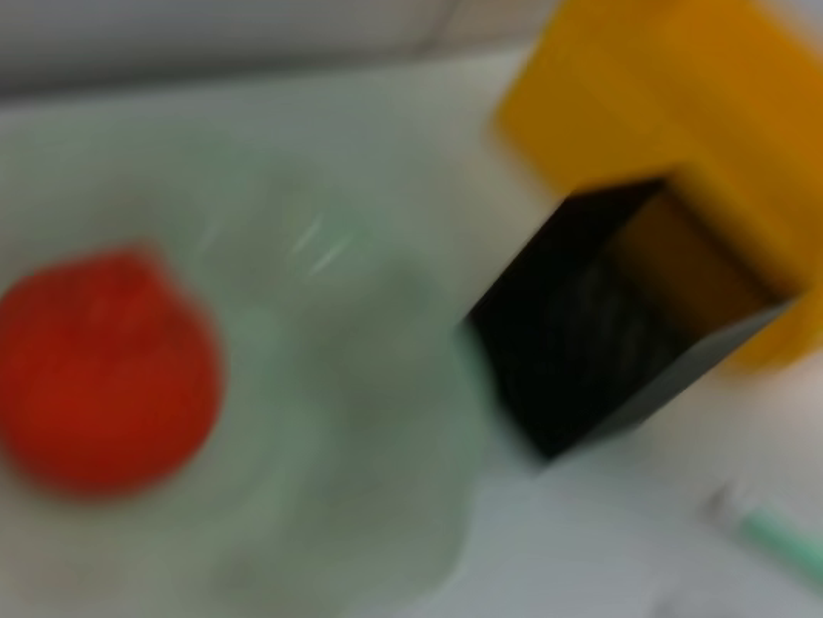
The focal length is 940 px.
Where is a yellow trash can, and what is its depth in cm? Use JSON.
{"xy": [669, 82], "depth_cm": 45.6}
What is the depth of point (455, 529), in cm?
34.5
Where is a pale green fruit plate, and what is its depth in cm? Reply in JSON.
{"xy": [399, 406], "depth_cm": 36.1}
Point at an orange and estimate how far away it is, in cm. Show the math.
Location: (94, 369)
Opposite edges: (63, 260), (132, 492)
Span in pixels = √((132 - 63)² + (492 - 260)²) = 242 px
True span ≈ 7.6 cm
Distance from the camera = focal length · true span / span in pixels = 940 · 7.6 / 242 = 29.5 cm
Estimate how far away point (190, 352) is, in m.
0.297
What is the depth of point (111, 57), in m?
0.451
